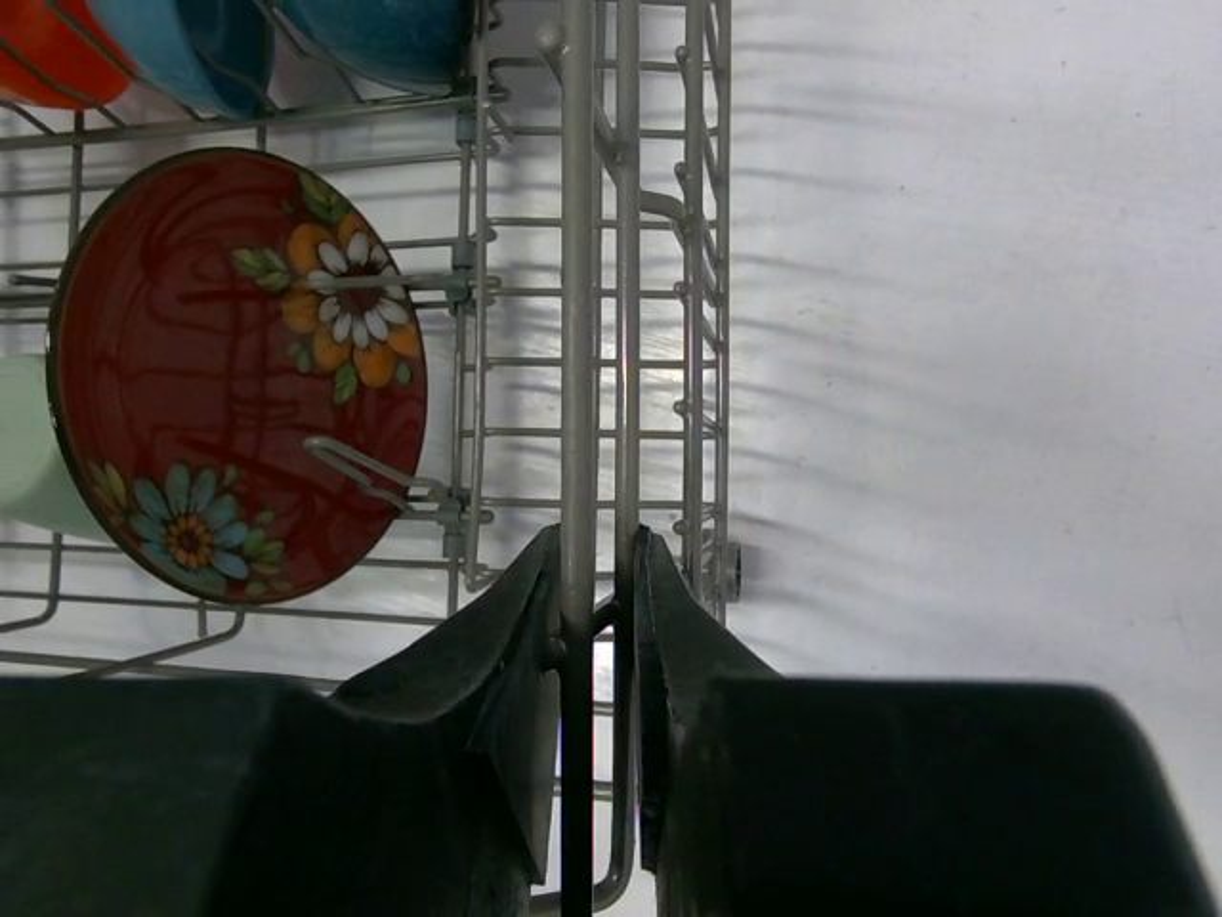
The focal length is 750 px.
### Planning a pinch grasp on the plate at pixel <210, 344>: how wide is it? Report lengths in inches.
5.1 inches.

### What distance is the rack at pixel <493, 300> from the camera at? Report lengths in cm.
35.3 centimeters.

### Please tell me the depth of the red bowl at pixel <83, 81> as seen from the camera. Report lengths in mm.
322 millimeters.

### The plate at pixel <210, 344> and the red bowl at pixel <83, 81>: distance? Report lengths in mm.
187 millimeters.

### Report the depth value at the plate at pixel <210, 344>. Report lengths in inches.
9.2 inches.

